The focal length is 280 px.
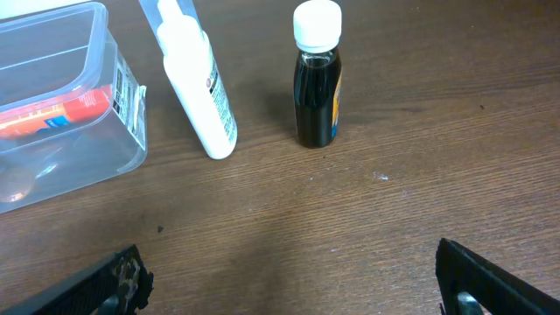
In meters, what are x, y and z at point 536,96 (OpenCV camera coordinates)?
(0.236, -0.054, 0.256)

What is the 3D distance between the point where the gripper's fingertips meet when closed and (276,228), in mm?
118

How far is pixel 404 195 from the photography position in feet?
0.705

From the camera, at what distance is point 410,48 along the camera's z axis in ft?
1.040

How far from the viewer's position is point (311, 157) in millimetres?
246

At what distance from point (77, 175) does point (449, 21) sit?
431 millimetres

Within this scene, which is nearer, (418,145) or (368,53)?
(418,145)

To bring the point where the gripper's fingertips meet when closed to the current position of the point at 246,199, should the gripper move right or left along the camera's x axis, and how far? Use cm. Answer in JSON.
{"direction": "left", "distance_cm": 2.5}

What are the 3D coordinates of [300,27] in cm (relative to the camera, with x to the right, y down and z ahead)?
(1.4, -8.0, 17.5)

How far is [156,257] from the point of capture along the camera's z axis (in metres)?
0.209

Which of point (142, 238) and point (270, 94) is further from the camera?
point (270, 94)

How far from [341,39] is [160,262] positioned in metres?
0.305

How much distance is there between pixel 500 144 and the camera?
23.1 centimetres

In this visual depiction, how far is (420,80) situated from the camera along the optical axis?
28.5 cm

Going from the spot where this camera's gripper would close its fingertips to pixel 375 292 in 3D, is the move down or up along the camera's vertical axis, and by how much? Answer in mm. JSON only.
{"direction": "down", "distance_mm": 51}

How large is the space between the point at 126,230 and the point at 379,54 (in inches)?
12.06

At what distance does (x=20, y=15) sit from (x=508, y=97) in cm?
73.7

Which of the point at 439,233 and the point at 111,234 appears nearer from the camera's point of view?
the point at 439,233

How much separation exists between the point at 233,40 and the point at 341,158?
0.230 meters

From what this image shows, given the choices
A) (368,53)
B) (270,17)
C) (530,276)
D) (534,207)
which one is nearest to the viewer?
(530,276)

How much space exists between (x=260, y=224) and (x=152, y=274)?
0.274 ft

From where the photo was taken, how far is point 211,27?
1.301 feet

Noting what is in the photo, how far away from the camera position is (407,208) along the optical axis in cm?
20.9

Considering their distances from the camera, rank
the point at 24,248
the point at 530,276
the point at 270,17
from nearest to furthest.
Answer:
the point at 530,276 < the point at 24,248 < the point at 270,17

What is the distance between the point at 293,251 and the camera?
200 mm

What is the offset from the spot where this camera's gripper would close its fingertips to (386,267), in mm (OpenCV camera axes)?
(72, 39, 92)

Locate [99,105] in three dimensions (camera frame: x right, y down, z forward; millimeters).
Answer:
(-127, -36, 200)
